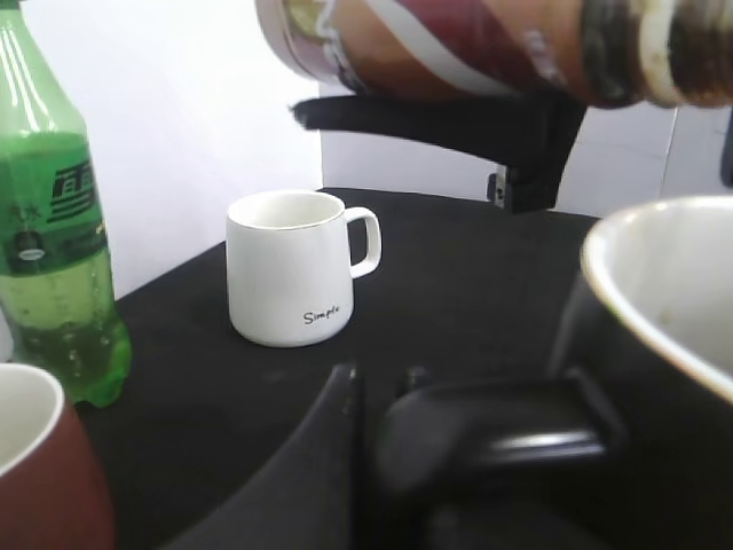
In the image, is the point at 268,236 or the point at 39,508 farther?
the point at 268,236

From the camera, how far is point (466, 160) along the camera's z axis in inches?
26.16

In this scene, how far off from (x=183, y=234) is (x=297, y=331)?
7.70 inches

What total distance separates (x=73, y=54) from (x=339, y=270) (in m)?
0.24

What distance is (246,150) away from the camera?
1.958 feet

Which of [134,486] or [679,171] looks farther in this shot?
[679,171]

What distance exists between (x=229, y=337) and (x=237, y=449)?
0.12 meters

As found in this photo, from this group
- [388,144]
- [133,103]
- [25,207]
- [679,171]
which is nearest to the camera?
[25,207]

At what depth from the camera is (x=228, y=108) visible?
22.00 inches

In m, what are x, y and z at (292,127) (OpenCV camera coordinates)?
(-0.089, -0.154, 0.678)

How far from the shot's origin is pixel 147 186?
1.558 feet

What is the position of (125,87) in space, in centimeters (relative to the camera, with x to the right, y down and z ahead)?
(-18.7, -13.1, 44.1)

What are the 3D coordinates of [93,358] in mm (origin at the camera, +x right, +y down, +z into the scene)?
(-156, 58, 324)

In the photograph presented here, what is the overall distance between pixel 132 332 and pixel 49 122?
0.18 meters

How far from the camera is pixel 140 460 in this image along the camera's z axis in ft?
0.97

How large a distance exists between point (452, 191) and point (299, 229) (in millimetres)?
356

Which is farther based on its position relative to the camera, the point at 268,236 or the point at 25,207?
the point at 268,236

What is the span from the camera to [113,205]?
446 mm

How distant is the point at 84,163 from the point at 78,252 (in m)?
0.05

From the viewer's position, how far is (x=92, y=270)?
1.016 feet

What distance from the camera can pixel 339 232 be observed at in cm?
39.7

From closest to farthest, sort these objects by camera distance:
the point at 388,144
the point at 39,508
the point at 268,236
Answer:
the point at 39,508 < the point at 268,236 < the point at 388,144

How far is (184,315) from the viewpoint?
434 mm
